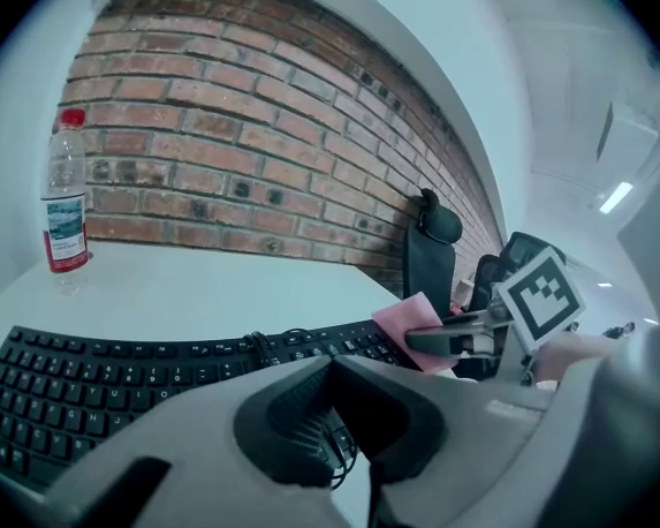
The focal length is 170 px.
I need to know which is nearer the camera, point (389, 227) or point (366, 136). point (366, 136)
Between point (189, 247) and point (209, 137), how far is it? around 240mm
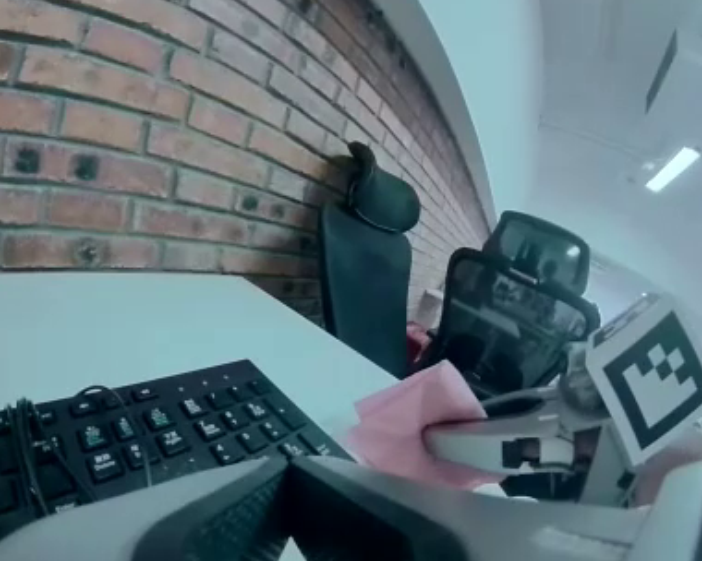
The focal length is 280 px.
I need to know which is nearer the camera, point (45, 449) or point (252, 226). point (45, 449)
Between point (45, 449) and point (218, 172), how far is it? around 464mm
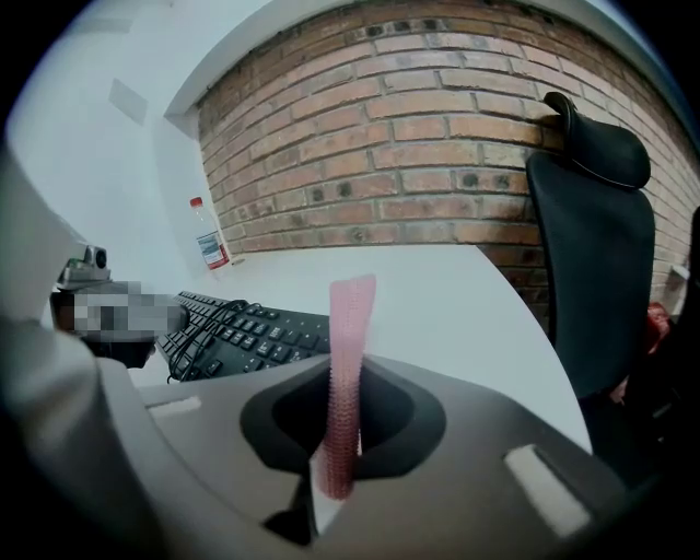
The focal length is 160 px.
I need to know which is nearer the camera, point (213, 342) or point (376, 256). point (213, 342)
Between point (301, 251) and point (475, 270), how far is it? around 444mm
